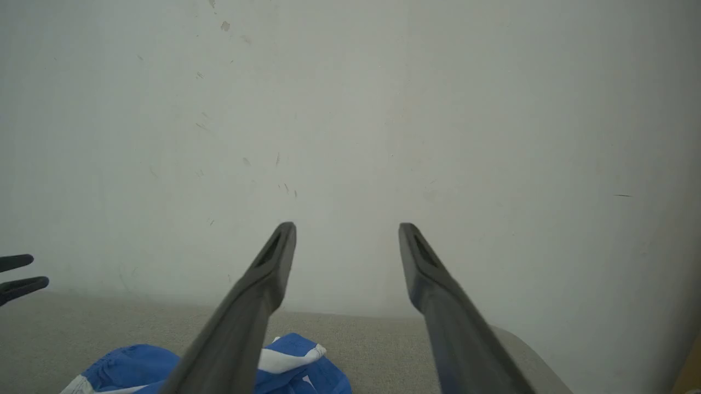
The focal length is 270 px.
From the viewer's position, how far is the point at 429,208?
0.533 m

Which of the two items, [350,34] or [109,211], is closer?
[350,34]

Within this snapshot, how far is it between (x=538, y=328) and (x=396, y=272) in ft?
1.088

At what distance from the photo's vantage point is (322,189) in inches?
21.01

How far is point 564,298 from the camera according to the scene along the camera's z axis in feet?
1.797

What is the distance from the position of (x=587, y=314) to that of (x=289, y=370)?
63.4 cm

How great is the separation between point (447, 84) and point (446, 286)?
0.495 meters

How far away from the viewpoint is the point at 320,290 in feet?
1.925

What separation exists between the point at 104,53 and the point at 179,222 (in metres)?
0.353

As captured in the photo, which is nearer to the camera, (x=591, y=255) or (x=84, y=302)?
(x=84, y=302)

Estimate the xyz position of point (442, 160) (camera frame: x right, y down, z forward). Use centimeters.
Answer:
(17.7, -6.6, 51.3)

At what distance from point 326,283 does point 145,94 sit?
516mm

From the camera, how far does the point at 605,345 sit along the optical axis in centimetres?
55.9

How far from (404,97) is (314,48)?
0.605 feet

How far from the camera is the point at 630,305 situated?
21.11 inches

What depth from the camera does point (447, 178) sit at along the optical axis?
1.702 feet

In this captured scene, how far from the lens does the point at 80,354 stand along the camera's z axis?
33.4cm

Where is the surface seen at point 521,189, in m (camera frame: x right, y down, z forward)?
(0.331, -0.011, 0.514)

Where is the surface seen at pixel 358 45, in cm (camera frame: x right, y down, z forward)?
(1.8, -26.8, 47.8)

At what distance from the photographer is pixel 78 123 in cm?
52.0
